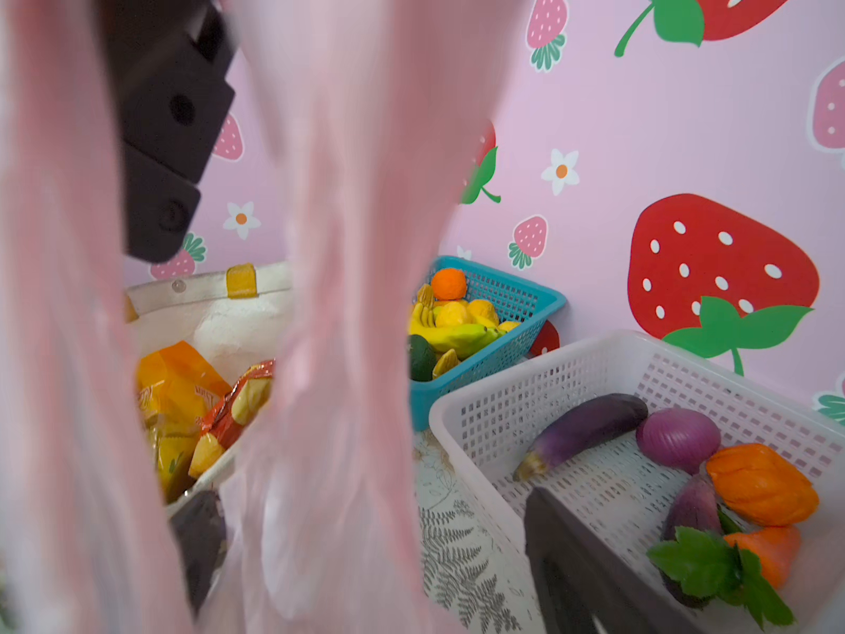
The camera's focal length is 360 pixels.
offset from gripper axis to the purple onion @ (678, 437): 0.33 m to the right, 0.20 m down
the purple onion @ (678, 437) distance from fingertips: 0.45 m
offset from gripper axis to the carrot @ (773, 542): 0.34 m to the right, 0.21 m down
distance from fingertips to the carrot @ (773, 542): 0.42 m
